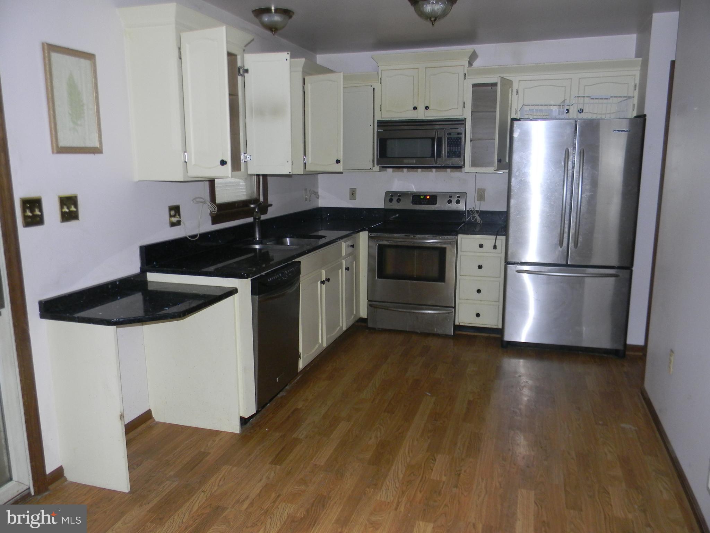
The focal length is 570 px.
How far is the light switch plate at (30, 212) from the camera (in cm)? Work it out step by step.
Endpoints: (31, 197), (31, 227)
Actual span ≈ 13.0 cm
Span in pixels = 227 - 197 = 30 px
Distance = focal length × actual span / span in pixels = 570 × 13.0 / 30 = 247.0 cm
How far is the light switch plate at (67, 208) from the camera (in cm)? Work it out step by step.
Endpoints: (68, 195), (68, 222)
Actual span ≈ 12.6 cm
Span in pixels = 222 - 195 = 27 px
Distance = focal length × actual span / span in pixels = 570 × 12.6 / 27 = 266.0 cm
